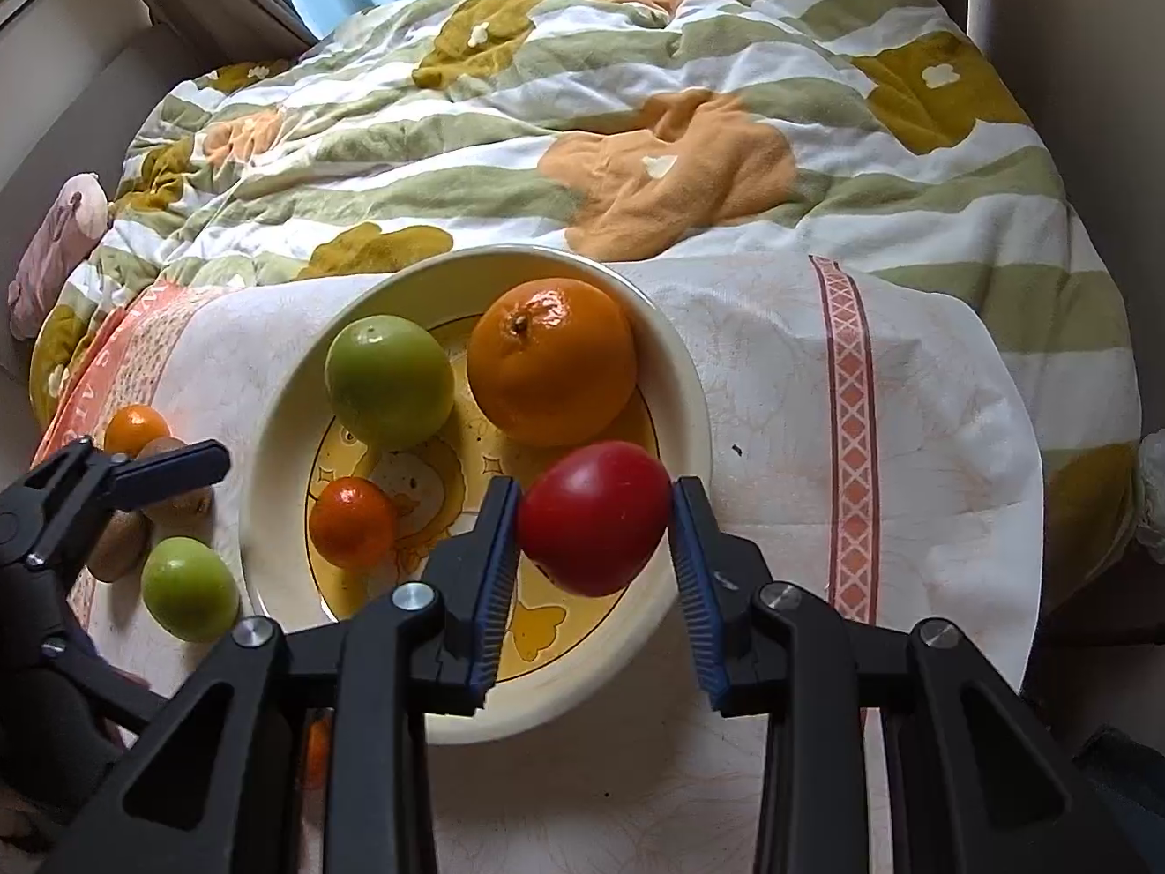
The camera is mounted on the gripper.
Choose which is longer in real life, the green apple @ (387, 372) or the red tomato @ (593, 519). Answer: the green apple
In the wrist camera image, does the green apple @ (387, 372) need to be moved right or left to be at the bowl @ (563, 647)? Answer: right
In the camera image, is the red tomato @ (593, 519) up or down from the green apple @ (387, 372)? Answer: down
